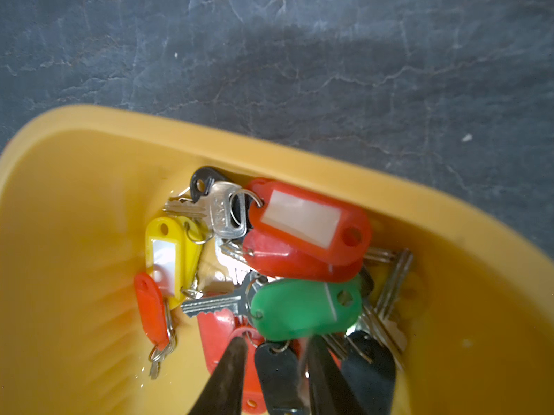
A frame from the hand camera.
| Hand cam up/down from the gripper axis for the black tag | down |
